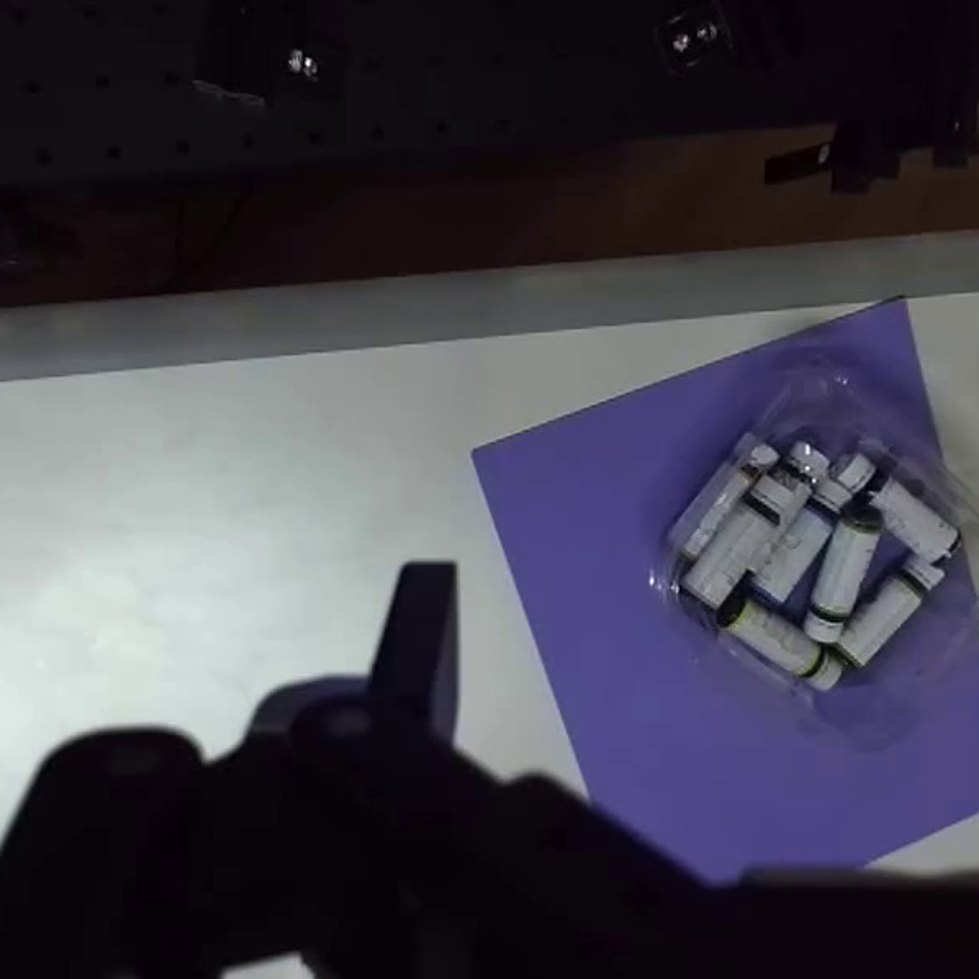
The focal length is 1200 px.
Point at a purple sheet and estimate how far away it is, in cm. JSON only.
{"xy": [747, 794], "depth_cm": 71.3}
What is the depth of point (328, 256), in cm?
146.5
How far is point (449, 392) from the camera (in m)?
0.633
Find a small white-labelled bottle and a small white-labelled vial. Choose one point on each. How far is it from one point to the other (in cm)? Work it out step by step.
Small white-labelled bottle: pixel (776, 495), depth ≈ 64.5 cm
Small white-labelled vial: pixel (857, 532), depth ≈ 65.6 cm
Gap across the image ≈ 5.0 cm
Depth gap = 65.6 − 64.5 = 1.1 cm
Distance = √(gap across the image² + depth gap²) = √(5.0² + 1.1²) = 5.1 cm
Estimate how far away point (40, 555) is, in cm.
60.5
